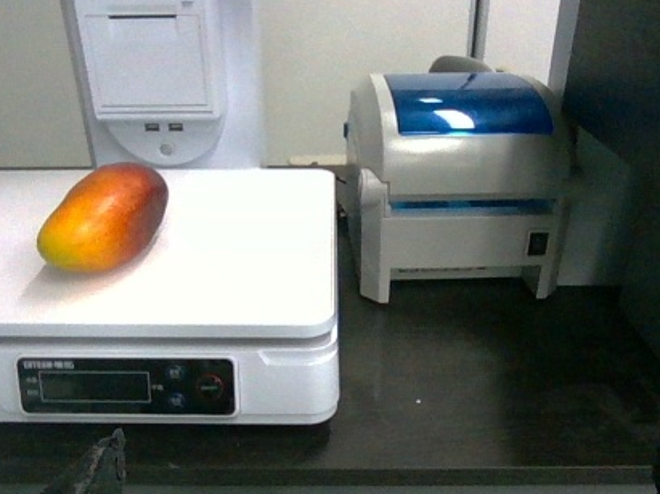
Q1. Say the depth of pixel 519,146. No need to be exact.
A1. 21 in

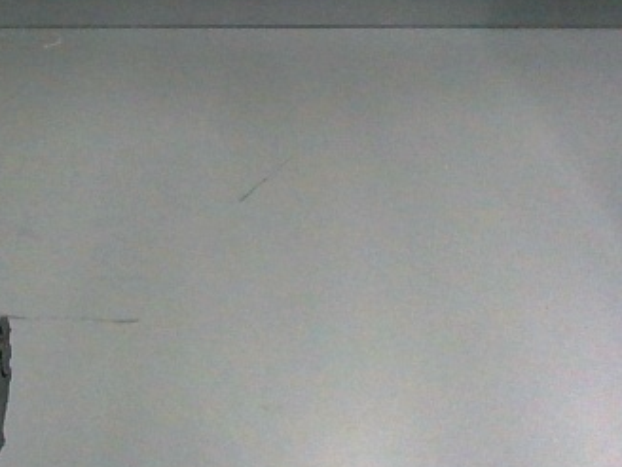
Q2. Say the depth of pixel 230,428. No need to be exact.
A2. 31 in

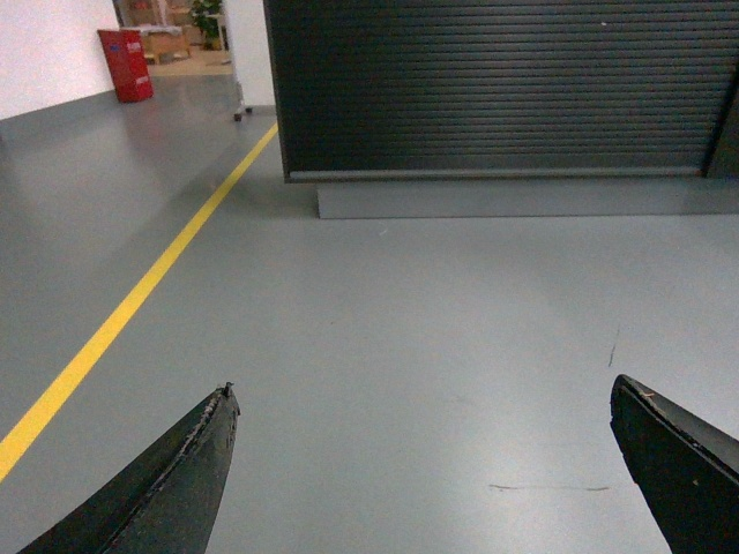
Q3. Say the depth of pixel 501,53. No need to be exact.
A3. 48 in

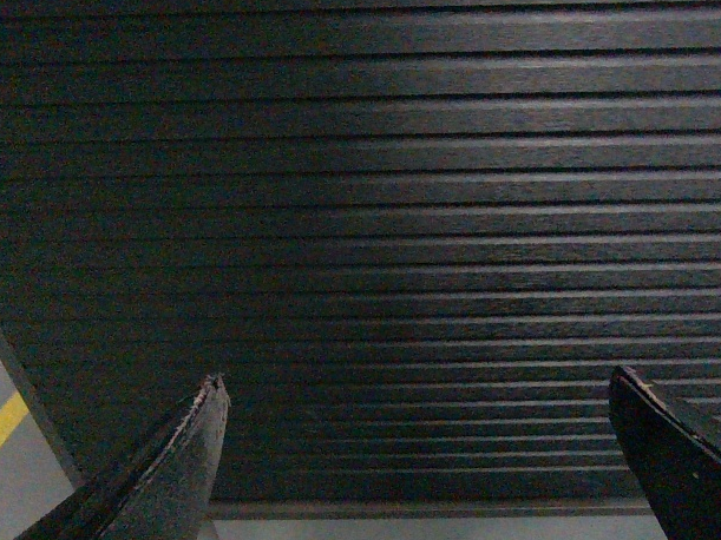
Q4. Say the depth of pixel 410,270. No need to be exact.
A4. 13 in

